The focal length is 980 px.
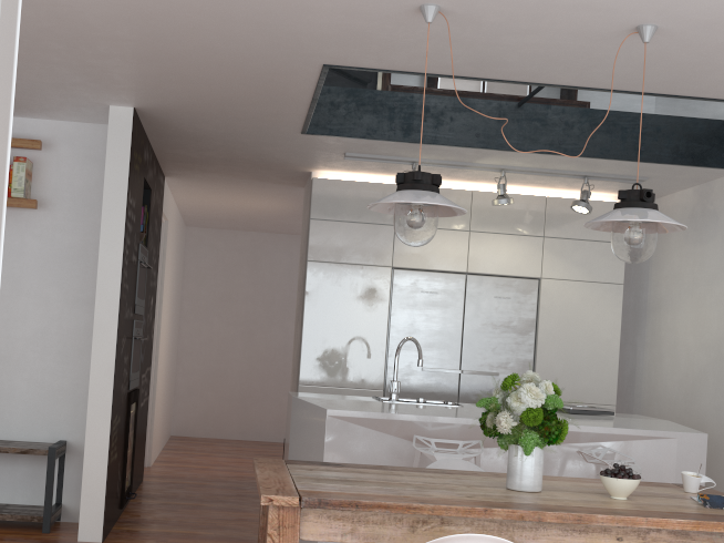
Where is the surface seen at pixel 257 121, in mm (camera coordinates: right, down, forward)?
(-621, -885, 5831)

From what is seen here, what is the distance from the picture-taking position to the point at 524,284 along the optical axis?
293 inches

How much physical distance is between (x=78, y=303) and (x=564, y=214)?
3653 mm

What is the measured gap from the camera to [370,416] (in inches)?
209

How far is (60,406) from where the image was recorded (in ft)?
19.7

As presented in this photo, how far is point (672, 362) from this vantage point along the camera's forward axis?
23.6 feet

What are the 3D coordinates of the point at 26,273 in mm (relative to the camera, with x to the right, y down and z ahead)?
(-2102, 8, 6035)

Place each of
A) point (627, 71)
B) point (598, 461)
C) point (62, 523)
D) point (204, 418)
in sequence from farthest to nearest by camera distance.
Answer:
1. point (204, 418)
2. point (62, 523)
3. point (598, 461)
4. point (627, 71)

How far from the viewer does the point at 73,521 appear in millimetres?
5968

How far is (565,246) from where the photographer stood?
7502 millimetres

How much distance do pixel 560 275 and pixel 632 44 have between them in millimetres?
3558

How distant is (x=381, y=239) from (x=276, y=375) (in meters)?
4.79

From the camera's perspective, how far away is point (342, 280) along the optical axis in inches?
286

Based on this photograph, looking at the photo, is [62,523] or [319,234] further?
[319,234]

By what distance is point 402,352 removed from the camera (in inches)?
287

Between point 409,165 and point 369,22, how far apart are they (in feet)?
9.91

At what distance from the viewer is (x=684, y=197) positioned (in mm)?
7244

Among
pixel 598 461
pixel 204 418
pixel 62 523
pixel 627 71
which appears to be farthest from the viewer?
pixel 204 418

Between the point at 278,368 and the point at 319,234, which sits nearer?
the point at 319,234

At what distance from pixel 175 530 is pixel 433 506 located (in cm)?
329

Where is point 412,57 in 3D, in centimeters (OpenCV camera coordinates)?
(22, -94, 439)

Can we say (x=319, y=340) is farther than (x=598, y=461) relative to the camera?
Yes

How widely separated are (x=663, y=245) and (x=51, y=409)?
4.58 m
